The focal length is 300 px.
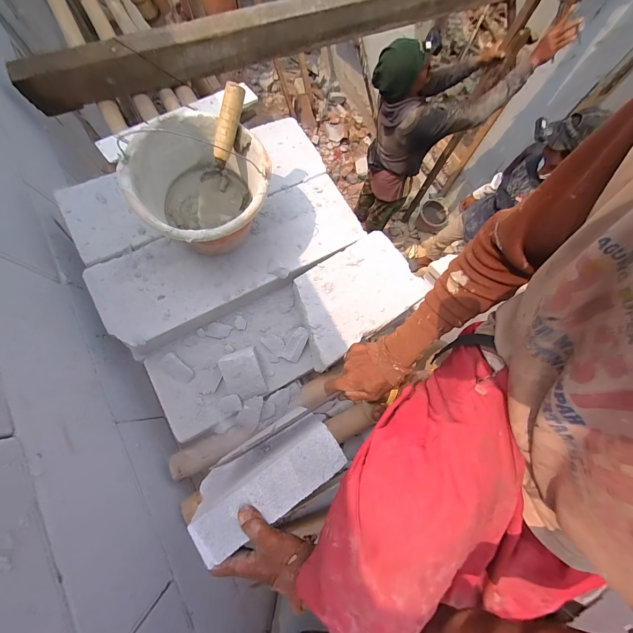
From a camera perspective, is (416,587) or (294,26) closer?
(416,587)

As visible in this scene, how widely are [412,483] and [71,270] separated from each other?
0.81 metres

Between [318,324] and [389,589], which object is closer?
[389,589]

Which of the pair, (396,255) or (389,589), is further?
(396,255)

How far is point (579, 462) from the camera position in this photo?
249 mm

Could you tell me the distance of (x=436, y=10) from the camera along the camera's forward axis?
3.635ft

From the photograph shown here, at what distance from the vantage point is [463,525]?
0.28 meters

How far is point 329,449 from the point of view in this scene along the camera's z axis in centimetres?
38.2

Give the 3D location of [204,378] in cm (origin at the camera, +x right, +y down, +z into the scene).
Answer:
(-24.5, 13.6, 65.6)

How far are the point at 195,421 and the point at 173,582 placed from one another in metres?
0.26

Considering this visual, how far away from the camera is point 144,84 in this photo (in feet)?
3.12

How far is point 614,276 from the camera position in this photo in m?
0.20

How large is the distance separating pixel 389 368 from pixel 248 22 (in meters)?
1.14

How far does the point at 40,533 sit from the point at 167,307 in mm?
388

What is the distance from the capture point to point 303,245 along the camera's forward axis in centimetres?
68.9

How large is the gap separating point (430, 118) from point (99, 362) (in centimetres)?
187.0

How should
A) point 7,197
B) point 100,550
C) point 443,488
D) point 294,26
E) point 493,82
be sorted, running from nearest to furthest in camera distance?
point 443,488 < point 100,550 < point 7,197 < point 294,26 < point 493,82

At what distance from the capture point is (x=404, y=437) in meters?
0.32

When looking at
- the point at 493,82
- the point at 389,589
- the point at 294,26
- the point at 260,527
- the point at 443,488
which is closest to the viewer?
the point at 389,589

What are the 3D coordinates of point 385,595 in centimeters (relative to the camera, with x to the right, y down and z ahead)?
(5.7, 23.2, 24.9)

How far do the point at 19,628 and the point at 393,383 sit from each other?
468 mm

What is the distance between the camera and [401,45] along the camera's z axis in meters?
1.41

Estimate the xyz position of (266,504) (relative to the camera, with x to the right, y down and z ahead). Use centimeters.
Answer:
(-5.9, 22.4, 35.6)
